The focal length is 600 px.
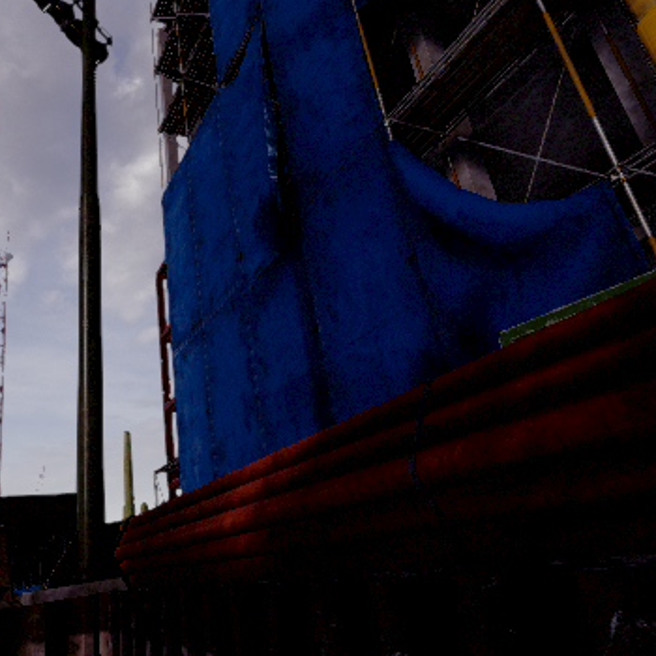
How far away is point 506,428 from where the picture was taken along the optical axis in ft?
6.85

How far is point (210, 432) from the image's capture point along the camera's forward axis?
21.2 metres

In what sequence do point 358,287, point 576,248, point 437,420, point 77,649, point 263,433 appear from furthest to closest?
point 263,433 > point 358,287 > point 576,248 > point 77,649 > point 437,420

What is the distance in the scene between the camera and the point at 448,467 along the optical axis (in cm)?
231

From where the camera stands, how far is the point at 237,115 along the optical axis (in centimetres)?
1907

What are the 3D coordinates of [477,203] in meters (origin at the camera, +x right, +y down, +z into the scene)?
(2.36, -2.03, 9.65)

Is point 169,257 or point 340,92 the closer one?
point 340,92

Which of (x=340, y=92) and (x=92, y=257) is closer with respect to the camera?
(x=92, y=257)

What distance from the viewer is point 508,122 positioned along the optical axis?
12.7 m

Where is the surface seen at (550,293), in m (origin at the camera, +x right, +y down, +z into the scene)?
(3.14, -0.55, 8.89)

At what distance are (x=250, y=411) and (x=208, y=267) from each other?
20.4 feet

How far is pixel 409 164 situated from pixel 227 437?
11.7 m

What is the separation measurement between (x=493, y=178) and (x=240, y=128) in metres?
8.42

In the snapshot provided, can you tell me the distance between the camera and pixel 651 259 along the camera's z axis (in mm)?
10269

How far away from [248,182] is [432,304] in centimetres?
911

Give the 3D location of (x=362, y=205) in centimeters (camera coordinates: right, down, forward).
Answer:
(75, -279, 1330)

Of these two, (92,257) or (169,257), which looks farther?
(169,257)

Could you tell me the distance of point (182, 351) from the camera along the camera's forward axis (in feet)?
79.3

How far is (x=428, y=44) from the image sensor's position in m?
14.2

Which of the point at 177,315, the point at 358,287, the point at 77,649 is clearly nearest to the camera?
the point at 77,649

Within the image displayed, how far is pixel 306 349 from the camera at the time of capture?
15.4 metres

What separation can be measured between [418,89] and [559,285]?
5.34m

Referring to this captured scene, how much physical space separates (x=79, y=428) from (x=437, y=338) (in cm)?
631
